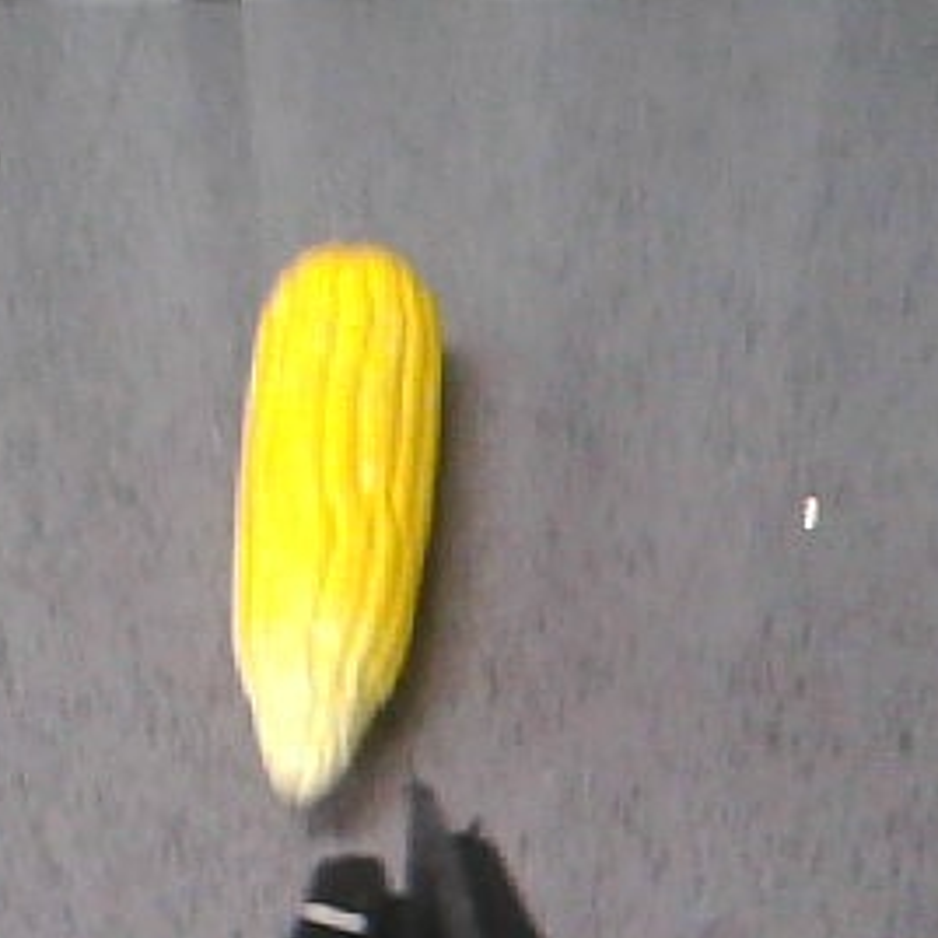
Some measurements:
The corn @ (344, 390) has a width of 0.046 m.
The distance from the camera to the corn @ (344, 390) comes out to 0.432 m.
